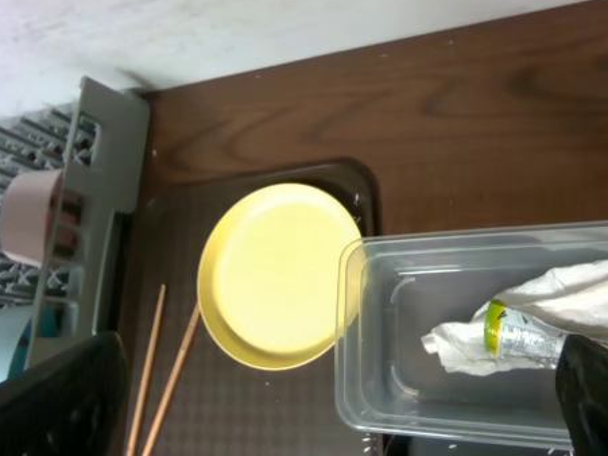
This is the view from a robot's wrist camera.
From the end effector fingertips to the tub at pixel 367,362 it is 10 inches.
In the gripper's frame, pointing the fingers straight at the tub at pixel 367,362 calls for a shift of 1 inch to the right and 6 inches down.
